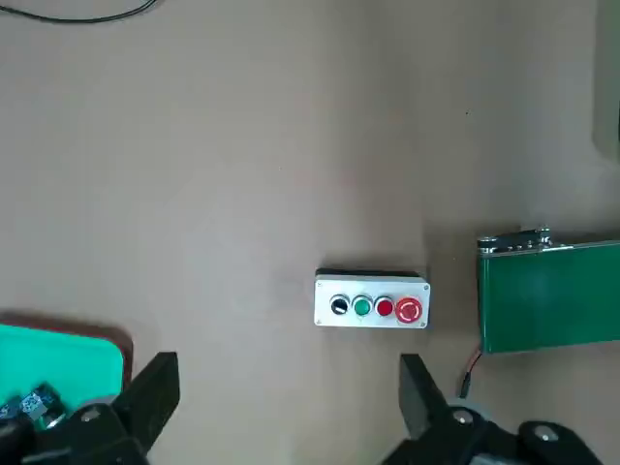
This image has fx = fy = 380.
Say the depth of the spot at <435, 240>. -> ~61.2 cm
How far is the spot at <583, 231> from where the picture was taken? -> ~61.1 cm
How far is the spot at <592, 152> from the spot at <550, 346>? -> ~31.3 cm
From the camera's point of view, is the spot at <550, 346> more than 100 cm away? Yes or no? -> no
